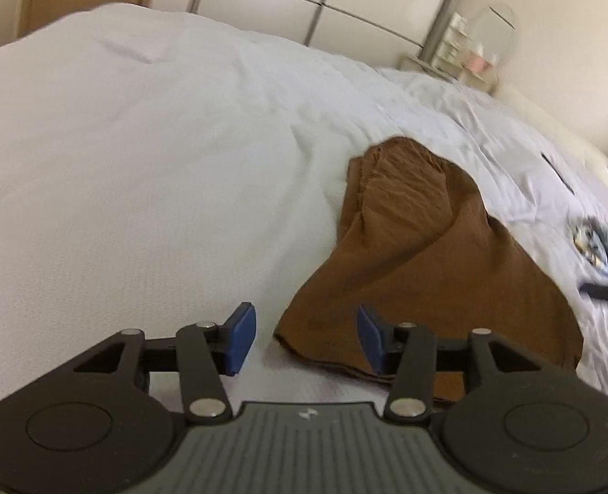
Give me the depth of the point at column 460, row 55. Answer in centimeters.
193.2 cm
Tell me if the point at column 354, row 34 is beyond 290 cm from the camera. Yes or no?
no
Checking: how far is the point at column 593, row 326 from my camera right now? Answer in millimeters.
326 mm
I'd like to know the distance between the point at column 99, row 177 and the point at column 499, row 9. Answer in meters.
2.486 m
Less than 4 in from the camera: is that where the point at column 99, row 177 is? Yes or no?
no
